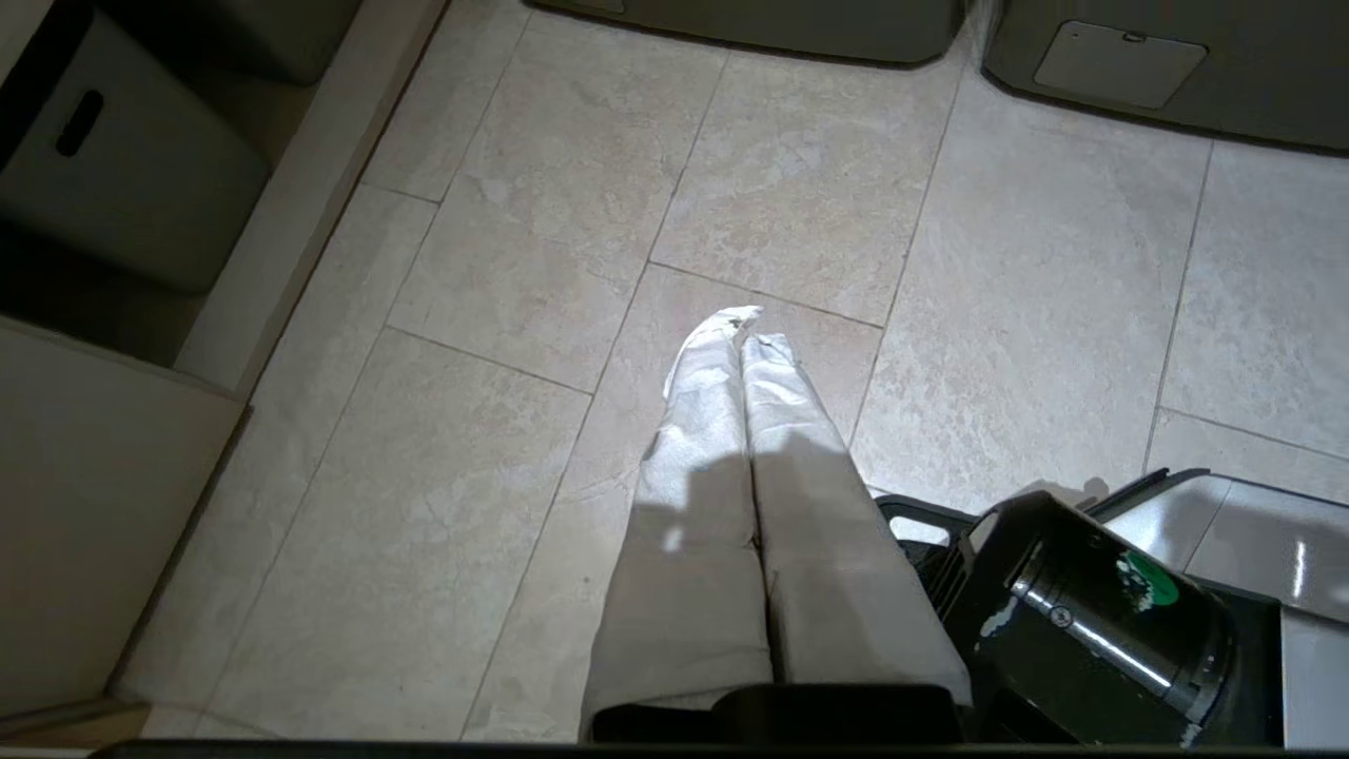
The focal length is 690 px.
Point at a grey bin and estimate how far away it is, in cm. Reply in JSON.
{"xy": [116, 168], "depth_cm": 81.5}
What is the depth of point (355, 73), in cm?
108.5
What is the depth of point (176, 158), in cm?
88.9
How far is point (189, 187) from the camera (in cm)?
91.7
